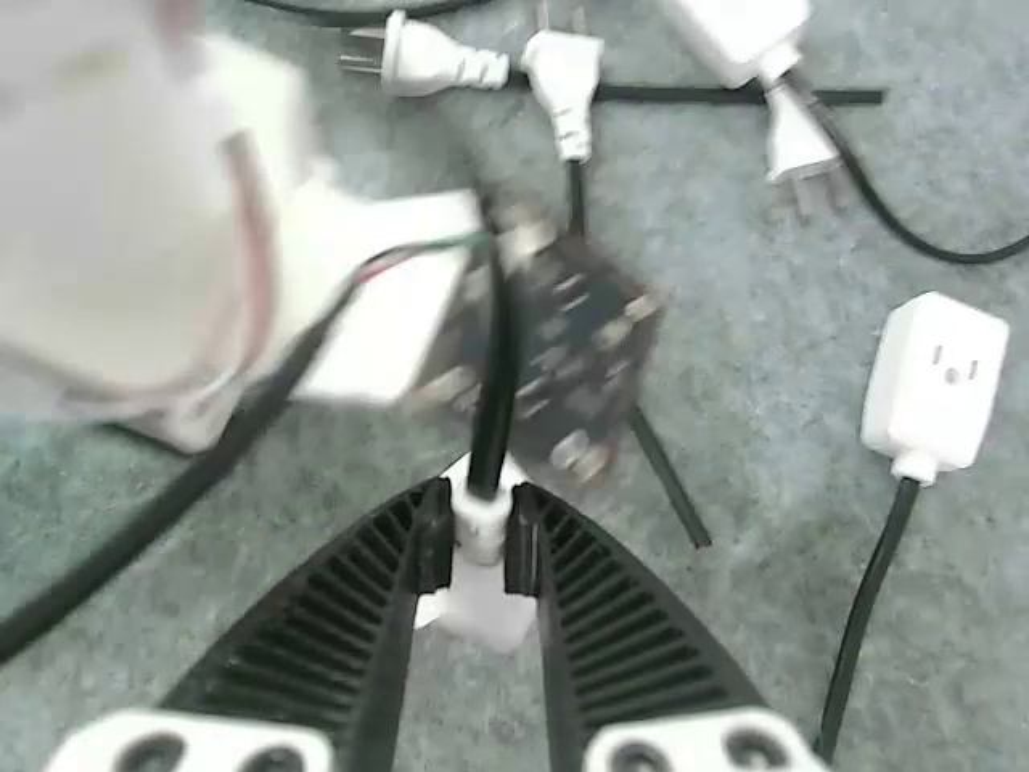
Along its longest axis, the plug at x=934, y=381 measures 5.6 cm.
The camera depth at the plug at x=934, y=381 is 22.0 cm.
